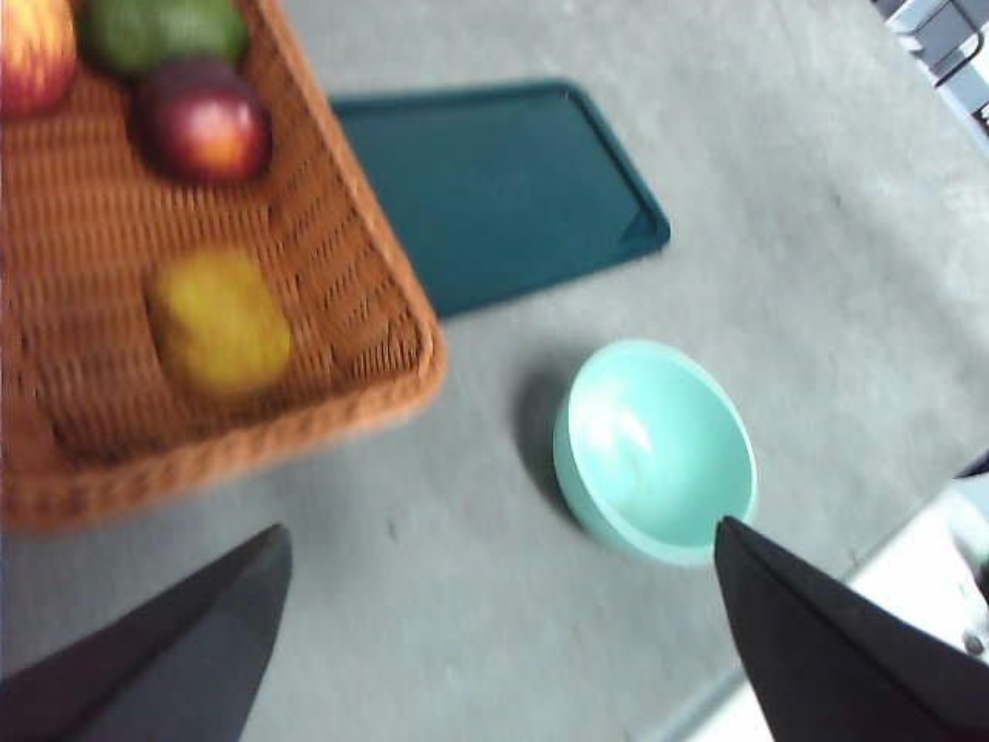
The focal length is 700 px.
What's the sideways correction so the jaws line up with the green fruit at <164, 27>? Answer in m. 0.17 metres left
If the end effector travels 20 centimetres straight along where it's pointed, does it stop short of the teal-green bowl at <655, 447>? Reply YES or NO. YES
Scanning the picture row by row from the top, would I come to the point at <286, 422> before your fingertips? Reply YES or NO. YES
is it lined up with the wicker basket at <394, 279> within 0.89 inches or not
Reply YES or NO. NO
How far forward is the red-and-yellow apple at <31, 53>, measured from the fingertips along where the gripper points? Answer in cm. 24 centimetres
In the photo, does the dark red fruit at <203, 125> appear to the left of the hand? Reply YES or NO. YES
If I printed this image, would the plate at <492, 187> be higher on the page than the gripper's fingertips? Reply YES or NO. YES
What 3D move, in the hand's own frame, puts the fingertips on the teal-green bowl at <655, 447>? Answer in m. 0.09 metres right / 0.13 metres down / 0.29 metres forward
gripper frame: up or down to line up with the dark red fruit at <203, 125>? up
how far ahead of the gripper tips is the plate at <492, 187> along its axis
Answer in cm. 39 centimetres
